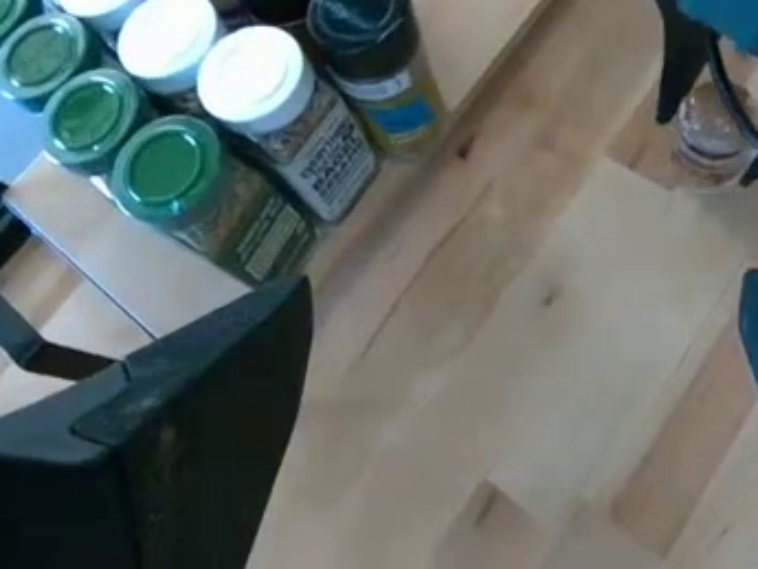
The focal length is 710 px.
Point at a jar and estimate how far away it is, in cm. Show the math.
Location: (275, 102)
Endpoints: (260, 152), (325, 84)
Span in pixels = sqrt((325 - 260)^2 + (152 - 84)^2) = 94 px
Physical span: about 3.8 cm
Distance from the camera = focal length * physical span / span in pixels = 710 * 3.8 / 94 = 28.7 cm
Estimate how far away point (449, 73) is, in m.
0.40
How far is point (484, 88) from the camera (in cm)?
43.8
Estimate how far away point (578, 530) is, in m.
0.33
